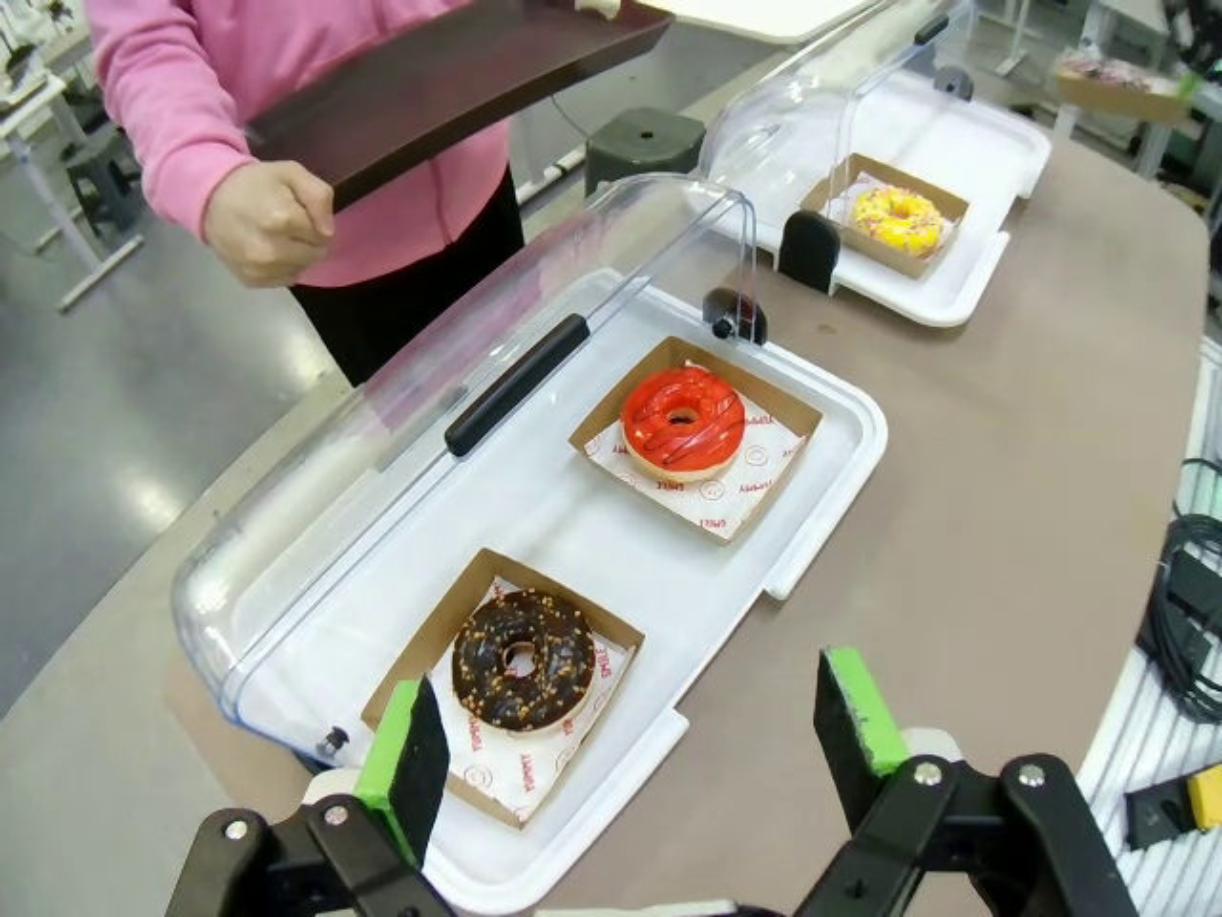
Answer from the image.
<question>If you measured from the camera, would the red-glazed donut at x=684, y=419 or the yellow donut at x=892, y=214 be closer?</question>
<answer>The red-glazed donut is nearer the lens.</answer>
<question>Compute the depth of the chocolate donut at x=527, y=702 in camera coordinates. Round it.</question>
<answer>40 cm from the camera.</answer>
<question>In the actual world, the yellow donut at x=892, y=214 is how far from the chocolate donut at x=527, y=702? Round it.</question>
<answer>55 cm or so.</answer>
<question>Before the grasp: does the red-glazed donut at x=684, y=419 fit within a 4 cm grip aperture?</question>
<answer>no</answer>
